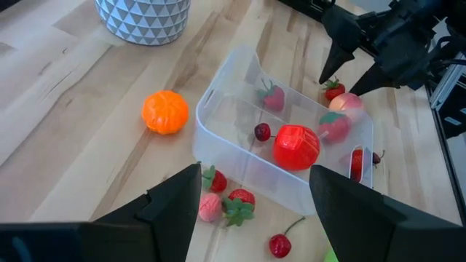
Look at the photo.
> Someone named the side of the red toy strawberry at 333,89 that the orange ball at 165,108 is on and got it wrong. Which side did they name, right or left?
right
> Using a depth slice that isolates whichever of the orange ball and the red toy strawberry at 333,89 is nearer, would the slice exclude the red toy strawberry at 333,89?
yes
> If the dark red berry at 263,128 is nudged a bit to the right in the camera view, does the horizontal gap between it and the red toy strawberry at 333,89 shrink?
yes
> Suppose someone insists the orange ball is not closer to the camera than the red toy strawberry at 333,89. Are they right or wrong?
wrong
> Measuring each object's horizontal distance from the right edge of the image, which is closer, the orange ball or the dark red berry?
the dark red berry
